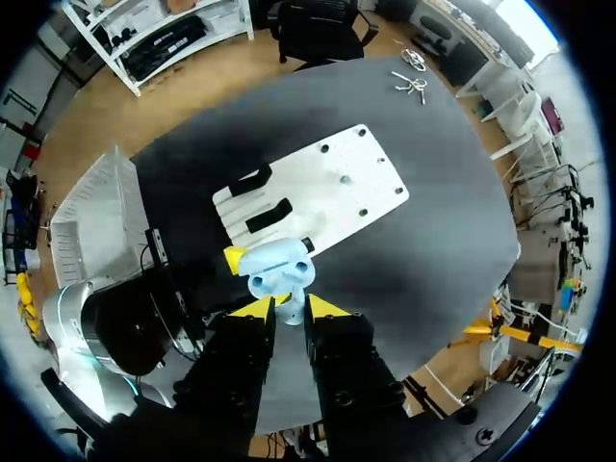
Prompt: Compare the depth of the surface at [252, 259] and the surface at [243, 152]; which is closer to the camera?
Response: surface at [252, 259]

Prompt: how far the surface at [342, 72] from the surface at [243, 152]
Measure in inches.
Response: 11.4

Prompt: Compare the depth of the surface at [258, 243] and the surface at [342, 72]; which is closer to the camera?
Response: surface at [258, 243]

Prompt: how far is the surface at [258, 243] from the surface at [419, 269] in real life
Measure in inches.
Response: 11.0

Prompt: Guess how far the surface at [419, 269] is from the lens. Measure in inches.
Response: 12.2

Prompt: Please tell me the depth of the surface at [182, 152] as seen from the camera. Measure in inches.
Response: 12.7

